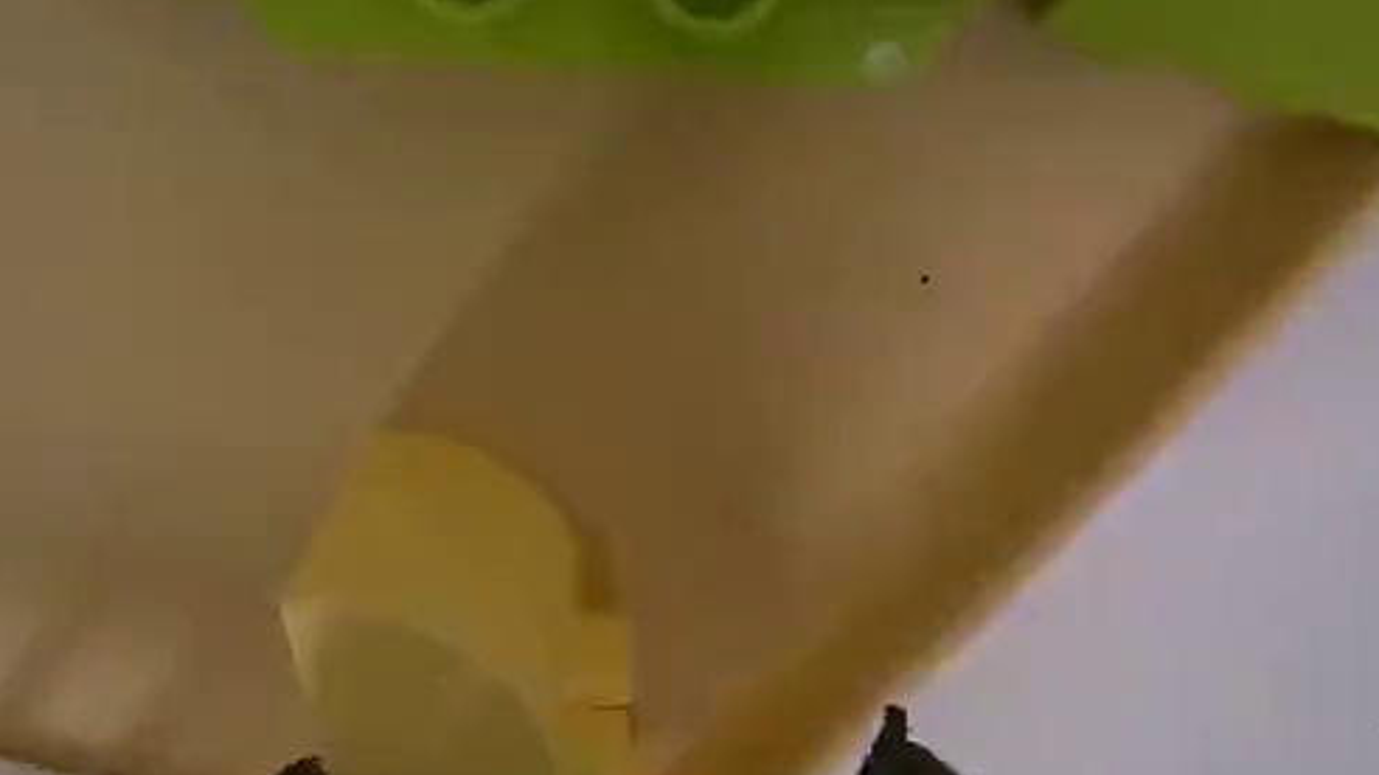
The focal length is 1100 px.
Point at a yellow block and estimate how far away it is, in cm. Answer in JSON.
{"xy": [428, 711], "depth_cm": 8.4}
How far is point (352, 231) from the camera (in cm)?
10.3
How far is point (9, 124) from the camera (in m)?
0.100
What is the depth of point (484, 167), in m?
0.100
